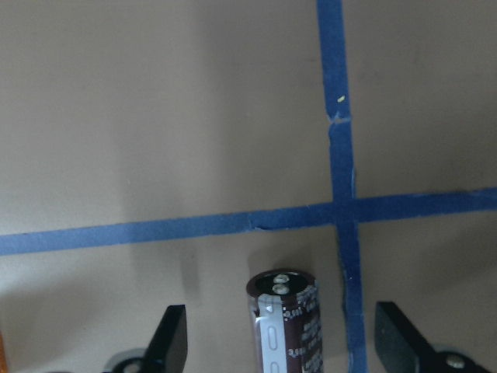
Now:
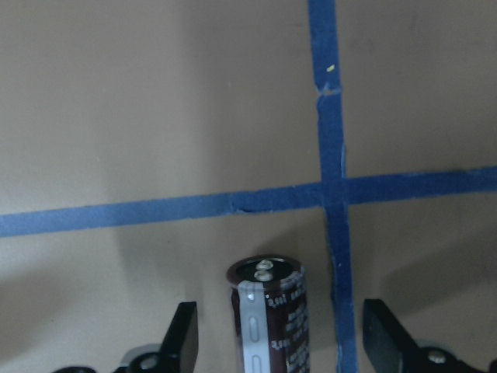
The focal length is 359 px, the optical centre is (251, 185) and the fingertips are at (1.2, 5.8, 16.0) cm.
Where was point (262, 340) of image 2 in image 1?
[280, 348]
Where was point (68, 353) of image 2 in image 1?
[99, 359]
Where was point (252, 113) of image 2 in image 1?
[269, 140]
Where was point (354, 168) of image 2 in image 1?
[363, 189]
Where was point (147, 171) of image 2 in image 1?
[172, 192]
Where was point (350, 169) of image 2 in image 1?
[360, 190]
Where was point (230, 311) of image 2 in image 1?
[250, 322]
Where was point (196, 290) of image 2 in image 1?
[218, 301]
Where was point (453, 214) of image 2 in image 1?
[456, 231]
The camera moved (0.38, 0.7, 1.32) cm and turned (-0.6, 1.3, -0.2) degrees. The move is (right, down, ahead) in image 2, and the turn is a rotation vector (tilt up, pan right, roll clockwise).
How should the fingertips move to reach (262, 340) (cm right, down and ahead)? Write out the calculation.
Same point in image 1: (280, 348)
Lens distortion: small
With the camera's turn undone = (280, 348) rotated by (0.6, -1.3, 0.2) degrees = (271, 343)
Disparity in x = 271 - 262 = 9 px, too small to triangulate
Depth ≈ 12.9 cm
Right of the camera = (x - centre x) × depth / focal length = (262 - 251) × 12.9 / 359 = 0.4 cm
Down from the camera = (y - centre y) × depth / focal length = (340 - 185) × 12.9 / 359 = 5.6 cm
Offset = (right, down, depth) - fingertips = (0.4, 5.6, 12.9) - (1.2, 5.8, 16.0) = (-0.8, -0.2, -3.1) cm
If I closed now, would that point be between the fingertips? maybe
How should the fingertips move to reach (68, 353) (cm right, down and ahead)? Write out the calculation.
Same point in image 1: (99, 359)
Lens distortion: small
With the camera's turn undone = (99, 359) rotated by (0.6, -1.3, 0.2) degrees = (89, 356)
Disparity in x = 89 - 68 = 21 px
Pixels from centre = 89 - 251 = -162 px
Depth = (focal length × move right - pixels from centre × move ahead) / disparity = (359 × 0.38 - (-162) × 1.32) / 21 = (136.42 - (-213.84)) / 21 = 350.26 / 21 = 16.7 cm
Right of the camera = (x - centre x) × depth / focal length = (68 - 251) × 16.7 / 359 = -8.5 cm
Down from the camera = (y - centre y) × depth / focal length = (353 - 185) × 16.7 / 359 = 7.8 cm
Offset = (right, down, depth) - fingertips = (-8.5, 7.8, 16.7) - (1.2, 5.8, 16.0) = (-9.7, 2.0, 0.7) cm
If I closed now, would that point be between the fingertips? no
